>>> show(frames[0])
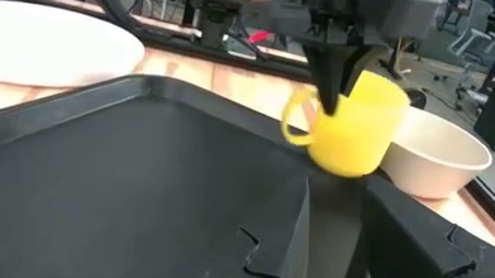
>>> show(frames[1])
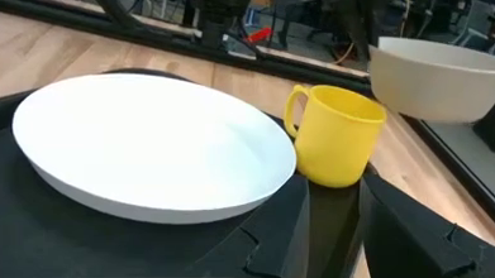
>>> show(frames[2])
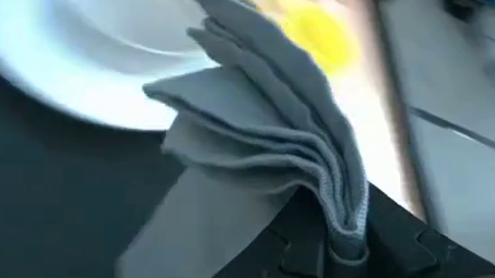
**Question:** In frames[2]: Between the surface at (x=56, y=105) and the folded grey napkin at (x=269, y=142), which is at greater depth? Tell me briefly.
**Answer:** Probably the surface at (x=56, y=105).

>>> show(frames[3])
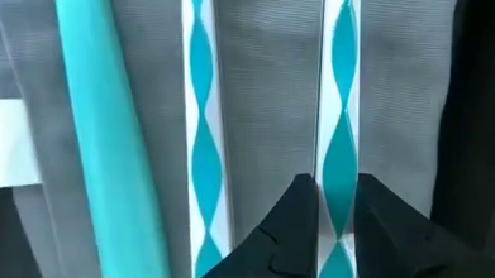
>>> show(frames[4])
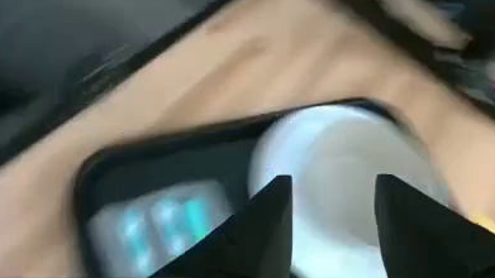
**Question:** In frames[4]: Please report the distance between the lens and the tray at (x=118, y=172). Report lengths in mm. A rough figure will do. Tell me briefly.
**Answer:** Looks like 465 mm.

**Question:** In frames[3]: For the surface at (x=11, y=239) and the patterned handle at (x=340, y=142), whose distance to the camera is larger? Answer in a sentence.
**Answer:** It's the surface at (x=11, y=239).

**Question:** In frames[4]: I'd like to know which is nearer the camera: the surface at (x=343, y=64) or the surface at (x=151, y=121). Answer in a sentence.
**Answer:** The surface at (x=151, y=121) sits closer.

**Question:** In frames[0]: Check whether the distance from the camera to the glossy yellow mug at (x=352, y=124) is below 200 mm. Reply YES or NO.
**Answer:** NO.

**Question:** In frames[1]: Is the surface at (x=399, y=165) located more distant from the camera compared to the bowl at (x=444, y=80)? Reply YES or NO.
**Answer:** YES.

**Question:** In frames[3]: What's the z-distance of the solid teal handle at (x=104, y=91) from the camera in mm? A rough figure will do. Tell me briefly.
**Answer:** 111 mm from the camera.

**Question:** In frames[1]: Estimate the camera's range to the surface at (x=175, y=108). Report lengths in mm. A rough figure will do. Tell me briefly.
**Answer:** 507 mm or so.

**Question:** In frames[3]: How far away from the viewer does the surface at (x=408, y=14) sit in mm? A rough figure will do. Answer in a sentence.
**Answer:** It's 93 mm away.

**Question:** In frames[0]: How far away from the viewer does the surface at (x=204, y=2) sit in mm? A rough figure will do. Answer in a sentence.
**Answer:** The depth is 678 mm.

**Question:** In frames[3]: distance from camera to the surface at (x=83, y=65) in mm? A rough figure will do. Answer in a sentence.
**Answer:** That's 108 mm.

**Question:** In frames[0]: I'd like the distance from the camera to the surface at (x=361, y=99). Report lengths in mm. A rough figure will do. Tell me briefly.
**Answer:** 445 mm from the camera.

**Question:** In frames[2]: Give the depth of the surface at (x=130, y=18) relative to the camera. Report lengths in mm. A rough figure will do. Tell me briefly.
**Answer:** 427 mm from the camera.

